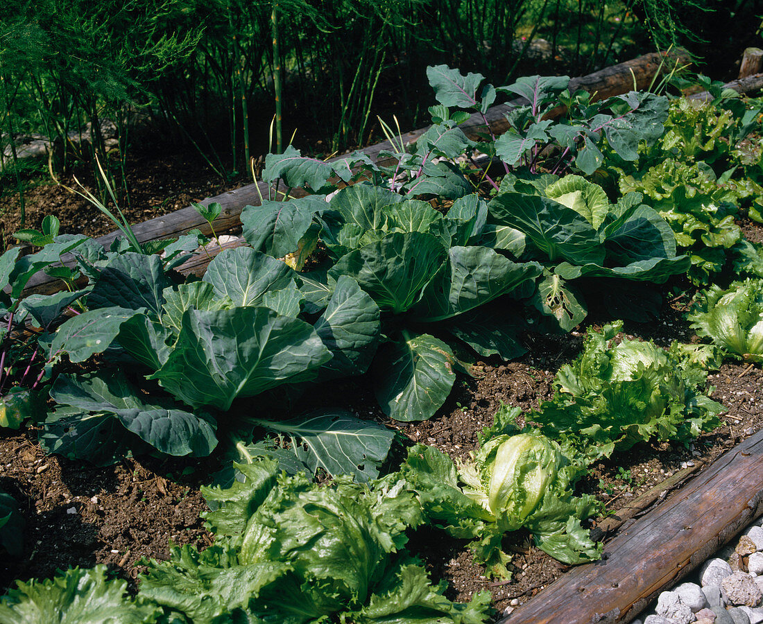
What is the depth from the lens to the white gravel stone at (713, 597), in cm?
204.9
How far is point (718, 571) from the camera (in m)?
2.11
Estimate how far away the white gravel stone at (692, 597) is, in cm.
202.1
